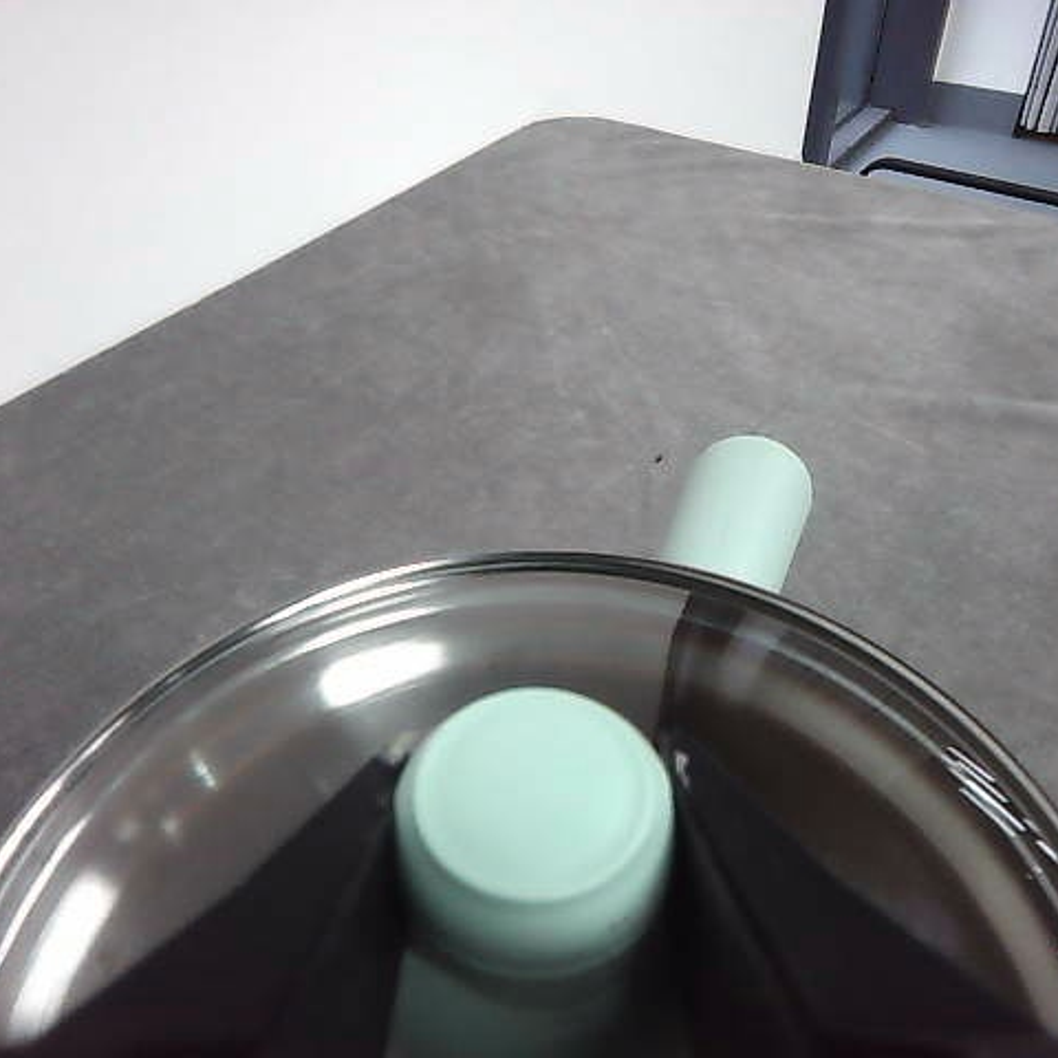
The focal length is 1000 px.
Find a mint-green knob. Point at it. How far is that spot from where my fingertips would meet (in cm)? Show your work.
Where the fingertips would meet: at (542, 770), depth ≈ 12.3 cm
Mint-green knob: at (534, 821), depth ≈ 10.5 cm
Ahead = object depth - fingertip depth = 10.5 - 12.3 = -1.8 cm
Right of the fingertips ≈ -0.1 cm
Down from the fingertips ≈ 0.1 cm
Distance = √(ahead² + right² + down²) = √((-1.8)² + (-0.1)² + 0.1²) = 1.8 cm
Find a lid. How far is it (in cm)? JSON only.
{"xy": [873, 770], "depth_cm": 17.0}
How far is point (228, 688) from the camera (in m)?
0.176
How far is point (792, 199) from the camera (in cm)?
68.0
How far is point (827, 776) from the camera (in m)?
0.173
